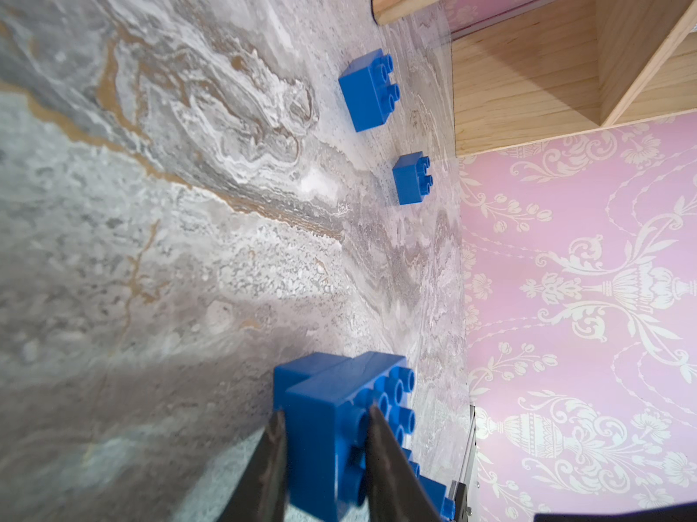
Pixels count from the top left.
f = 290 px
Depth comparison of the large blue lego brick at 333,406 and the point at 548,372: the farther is the point at 548,372.
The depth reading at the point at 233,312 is 98 millimetres.
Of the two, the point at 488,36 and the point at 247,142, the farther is the point at 488,36.
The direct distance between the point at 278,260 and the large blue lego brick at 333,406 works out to 59 millimetres.
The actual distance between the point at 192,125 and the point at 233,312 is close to 57 millimetres.
